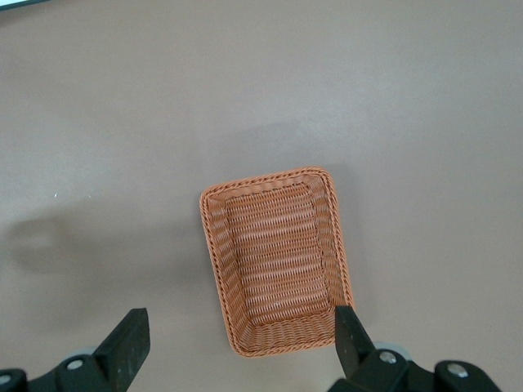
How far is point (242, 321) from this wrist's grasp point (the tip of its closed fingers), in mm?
509

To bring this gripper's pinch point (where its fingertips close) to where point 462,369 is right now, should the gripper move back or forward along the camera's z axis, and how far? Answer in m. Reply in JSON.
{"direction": "back", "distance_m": 0.070}

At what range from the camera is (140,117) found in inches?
24.11

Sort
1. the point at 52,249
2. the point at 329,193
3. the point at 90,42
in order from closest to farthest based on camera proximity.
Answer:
the point at 329,193, the point at 90,42, the point at 52,249

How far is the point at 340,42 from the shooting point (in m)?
0.58

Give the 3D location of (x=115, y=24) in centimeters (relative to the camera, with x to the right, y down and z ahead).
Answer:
(-28.0, -32.6, 59.2)

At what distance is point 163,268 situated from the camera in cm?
65.0

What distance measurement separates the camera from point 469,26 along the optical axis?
56.8 cm

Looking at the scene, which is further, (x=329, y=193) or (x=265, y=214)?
(x=265, y=214)

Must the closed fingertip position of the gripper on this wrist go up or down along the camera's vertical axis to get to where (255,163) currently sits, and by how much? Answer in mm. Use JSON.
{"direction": "up", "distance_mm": 126}

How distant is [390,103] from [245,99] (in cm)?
27.4

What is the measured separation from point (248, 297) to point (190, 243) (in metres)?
0.16

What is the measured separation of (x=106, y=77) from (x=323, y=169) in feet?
1.48

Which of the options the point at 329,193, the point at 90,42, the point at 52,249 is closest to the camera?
the point at 329,193

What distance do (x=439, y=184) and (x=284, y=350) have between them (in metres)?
0.43

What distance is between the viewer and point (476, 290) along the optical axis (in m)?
0.63

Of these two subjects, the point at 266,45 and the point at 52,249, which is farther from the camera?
the point at 52,249

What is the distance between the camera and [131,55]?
59.8 centimetres

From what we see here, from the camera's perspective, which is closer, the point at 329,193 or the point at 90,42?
the point at 329,193

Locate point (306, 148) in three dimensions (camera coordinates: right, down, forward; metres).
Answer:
(0.082, -0.094, 0.609)

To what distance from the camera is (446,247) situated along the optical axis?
2.041 ft

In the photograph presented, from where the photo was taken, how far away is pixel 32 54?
0.60 metres

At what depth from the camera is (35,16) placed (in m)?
0.60

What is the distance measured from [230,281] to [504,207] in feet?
1.80

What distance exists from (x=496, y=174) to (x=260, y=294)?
516 mm

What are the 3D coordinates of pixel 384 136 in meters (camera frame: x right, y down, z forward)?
(0.232, -0.115, 0.600)

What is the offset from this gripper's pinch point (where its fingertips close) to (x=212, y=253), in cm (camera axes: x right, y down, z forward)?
(-8.4, 4.4, 42.0)
